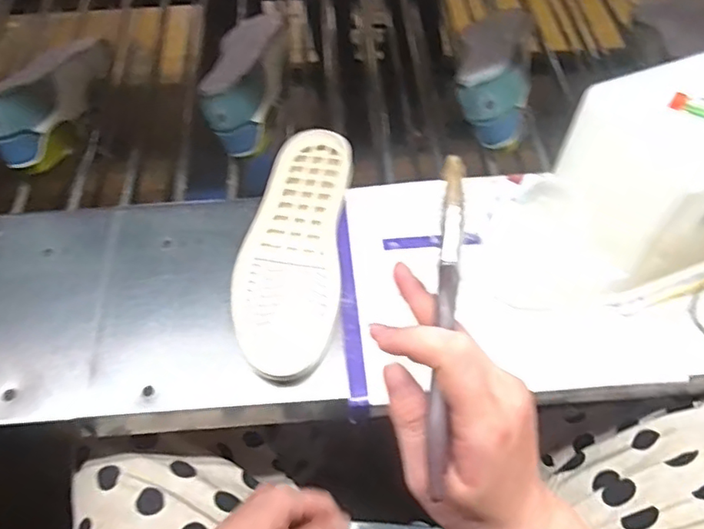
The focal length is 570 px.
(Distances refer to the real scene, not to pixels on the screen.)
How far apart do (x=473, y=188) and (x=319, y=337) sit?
0.249m

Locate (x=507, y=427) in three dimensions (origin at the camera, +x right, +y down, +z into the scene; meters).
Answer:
(0.074, 0.077, 0.272)

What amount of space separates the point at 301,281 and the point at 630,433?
35.6cm

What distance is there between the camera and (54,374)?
1.676 feet

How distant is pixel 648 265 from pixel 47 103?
68.2cm

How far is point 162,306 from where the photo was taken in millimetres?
555

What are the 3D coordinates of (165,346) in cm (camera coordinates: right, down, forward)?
(-17.2, 7.6, 53.0)

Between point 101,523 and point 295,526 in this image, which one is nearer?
point 295,526

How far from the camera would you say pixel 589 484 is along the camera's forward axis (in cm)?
54.7

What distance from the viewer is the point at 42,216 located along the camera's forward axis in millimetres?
612

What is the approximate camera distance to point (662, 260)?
52.1 centimetres

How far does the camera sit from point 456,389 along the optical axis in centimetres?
26.7

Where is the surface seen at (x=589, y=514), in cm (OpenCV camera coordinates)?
(21.0, 22.1, 50.8)

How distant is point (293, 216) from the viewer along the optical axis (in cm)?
59.9

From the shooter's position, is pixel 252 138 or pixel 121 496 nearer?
pixel 121 496

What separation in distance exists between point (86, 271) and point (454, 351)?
1.433 ft

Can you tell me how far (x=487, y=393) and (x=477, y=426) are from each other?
0.63 inches

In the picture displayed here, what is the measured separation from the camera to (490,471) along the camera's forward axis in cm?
27.4

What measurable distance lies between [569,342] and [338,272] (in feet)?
0.745

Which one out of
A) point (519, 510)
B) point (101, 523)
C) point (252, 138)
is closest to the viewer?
point (519, 510)

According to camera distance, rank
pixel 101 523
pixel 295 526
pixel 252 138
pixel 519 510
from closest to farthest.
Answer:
pixel 519 510
pixel 295 526
pixel 101 523
pixel 252 138

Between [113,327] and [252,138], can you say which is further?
[252,138]

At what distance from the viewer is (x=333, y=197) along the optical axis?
2.006ft
